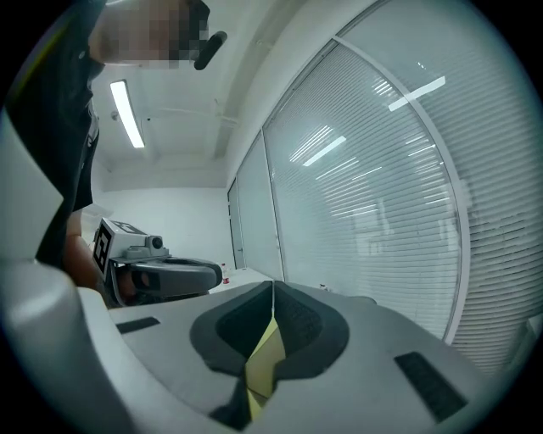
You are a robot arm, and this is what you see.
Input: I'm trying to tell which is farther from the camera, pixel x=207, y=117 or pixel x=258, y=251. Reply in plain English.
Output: Comparing pixel x=258, y=251 and pixel x=207, y=117, the more distant object is pixel x=207, y=117.
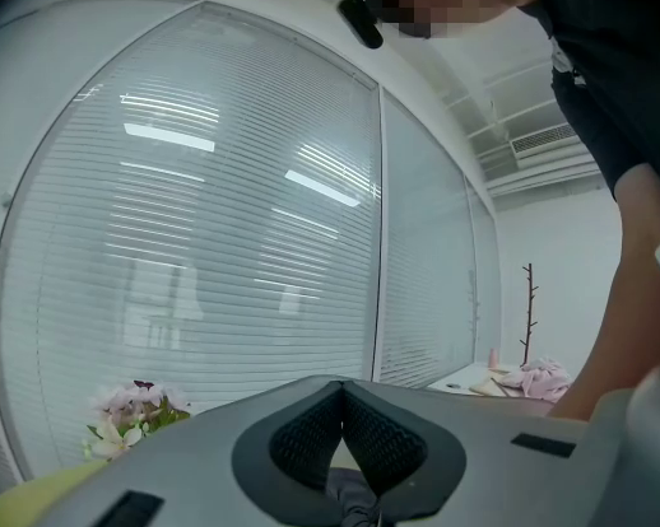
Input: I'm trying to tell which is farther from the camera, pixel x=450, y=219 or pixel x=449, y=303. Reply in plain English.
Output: Comparing pixel x=449, y=303 and pixel x=450, y=219, the more distant object is pixel x=450, y=219.
